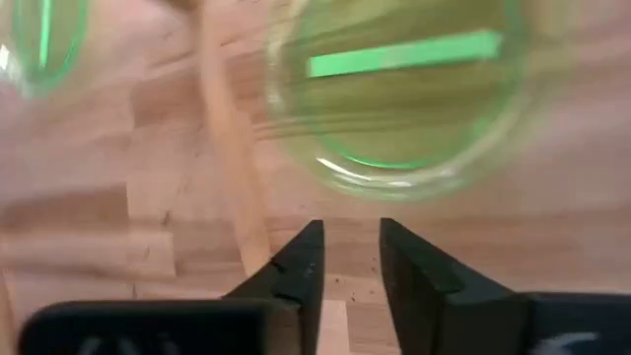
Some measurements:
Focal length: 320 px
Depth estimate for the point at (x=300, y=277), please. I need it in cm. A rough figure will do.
7

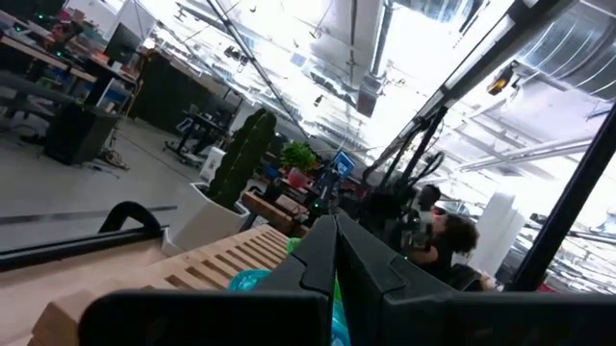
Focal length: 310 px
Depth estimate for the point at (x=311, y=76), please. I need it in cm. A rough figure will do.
561

